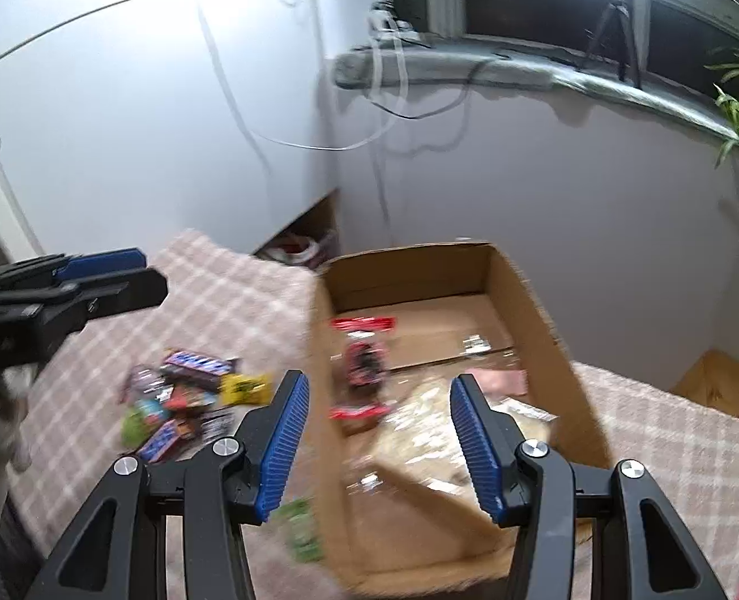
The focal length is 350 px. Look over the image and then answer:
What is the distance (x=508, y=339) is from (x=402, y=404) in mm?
125

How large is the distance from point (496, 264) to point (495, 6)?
4.014 feet

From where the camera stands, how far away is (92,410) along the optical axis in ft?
0.897

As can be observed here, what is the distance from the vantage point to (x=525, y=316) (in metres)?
0.266

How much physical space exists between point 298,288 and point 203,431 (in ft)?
0.602

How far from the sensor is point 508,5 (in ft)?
2.760

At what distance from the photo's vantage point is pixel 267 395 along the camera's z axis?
28.1 centimetres

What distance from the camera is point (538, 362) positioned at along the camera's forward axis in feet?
0.809

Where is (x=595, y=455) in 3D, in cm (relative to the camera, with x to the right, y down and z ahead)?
(14.0, 9.9, 16.9)

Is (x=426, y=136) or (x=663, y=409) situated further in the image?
(x=426, y=136)

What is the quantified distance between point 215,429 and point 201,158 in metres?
0.427

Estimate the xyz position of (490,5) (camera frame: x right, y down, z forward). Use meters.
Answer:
(0.436, -1.073, 0.877)

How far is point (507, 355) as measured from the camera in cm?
28.6

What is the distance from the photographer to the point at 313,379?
0.748 ft

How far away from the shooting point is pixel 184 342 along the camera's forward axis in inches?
13.28

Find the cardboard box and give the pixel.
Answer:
(562,341)

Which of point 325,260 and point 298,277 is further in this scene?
point 325,260

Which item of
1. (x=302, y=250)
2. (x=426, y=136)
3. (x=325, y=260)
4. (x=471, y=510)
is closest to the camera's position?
(x=471, y=510)
